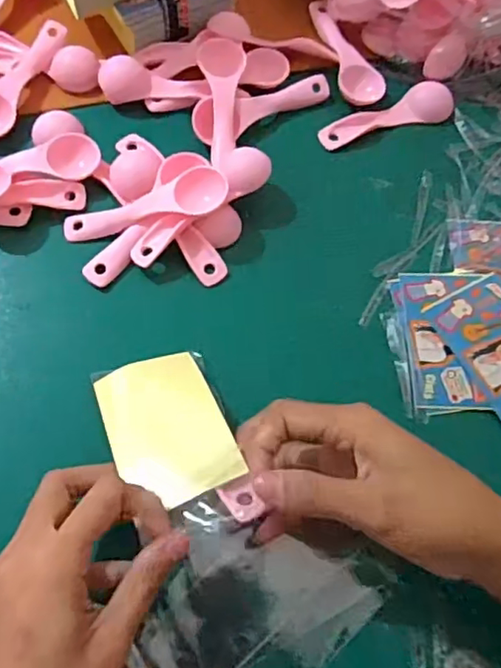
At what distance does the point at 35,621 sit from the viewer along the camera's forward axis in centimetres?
23.0

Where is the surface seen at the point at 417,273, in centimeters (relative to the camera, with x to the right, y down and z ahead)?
(11.2, -4.3, 40.2)

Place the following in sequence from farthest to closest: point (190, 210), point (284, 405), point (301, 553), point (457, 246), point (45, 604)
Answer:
point (457, 246), point (190, 210), point (301, 553), point (284, 405), point (45, 604)

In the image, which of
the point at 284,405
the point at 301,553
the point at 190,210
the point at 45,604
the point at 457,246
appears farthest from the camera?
the point at 457,246

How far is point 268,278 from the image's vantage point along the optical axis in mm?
393

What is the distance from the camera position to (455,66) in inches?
17.90

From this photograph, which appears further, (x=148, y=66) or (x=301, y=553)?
(x=148, y=66)

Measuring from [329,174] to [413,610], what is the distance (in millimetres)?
282

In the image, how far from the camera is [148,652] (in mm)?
303

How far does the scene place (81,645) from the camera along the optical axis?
23.5cm

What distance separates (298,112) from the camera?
0.444m

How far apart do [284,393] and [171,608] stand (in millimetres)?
132

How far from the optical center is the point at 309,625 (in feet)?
1.055

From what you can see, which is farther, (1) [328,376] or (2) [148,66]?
(2) [148,66]

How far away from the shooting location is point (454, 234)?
422 mm

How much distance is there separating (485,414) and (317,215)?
168mm

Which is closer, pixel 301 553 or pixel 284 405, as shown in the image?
pixel 284 405

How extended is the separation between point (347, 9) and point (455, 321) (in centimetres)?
26.1

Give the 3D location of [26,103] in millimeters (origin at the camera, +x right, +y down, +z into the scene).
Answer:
(-165, -170, 408)

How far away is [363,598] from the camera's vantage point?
0.326 m

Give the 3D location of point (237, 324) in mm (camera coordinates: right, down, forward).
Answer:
(-9, -8, 376)

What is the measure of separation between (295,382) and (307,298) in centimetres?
5.9

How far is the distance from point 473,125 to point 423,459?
0.977 ft
